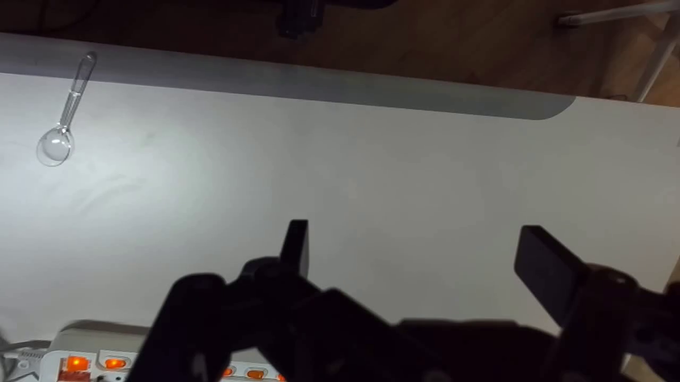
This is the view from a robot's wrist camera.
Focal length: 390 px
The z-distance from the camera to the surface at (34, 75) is 36.6 centimetres.
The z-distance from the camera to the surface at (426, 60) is 123.5 centimetres.
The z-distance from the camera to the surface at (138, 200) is 43.2 centimetres.
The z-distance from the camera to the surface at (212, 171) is 43.8 centimetres.
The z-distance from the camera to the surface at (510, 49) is 127.9 centimetres.
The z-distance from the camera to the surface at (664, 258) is 66.8 centimetres.
